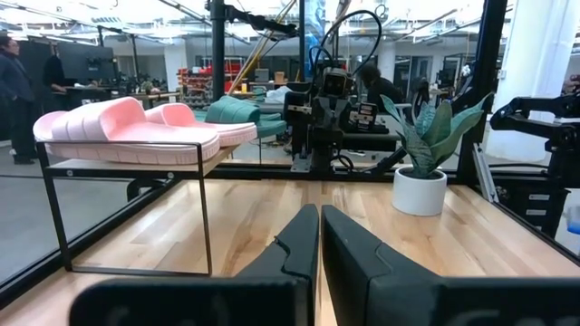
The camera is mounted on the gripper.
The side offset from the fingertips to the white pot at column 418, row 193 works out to 20.2cm to the right.
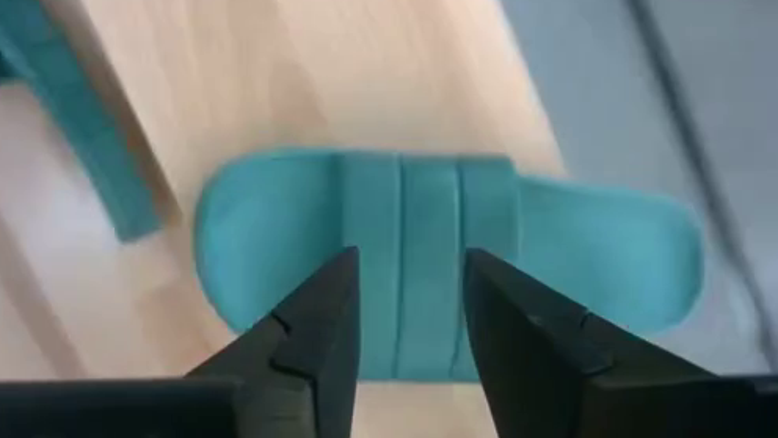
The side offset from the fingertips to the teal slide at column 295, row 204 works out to 4.4cm to the left.
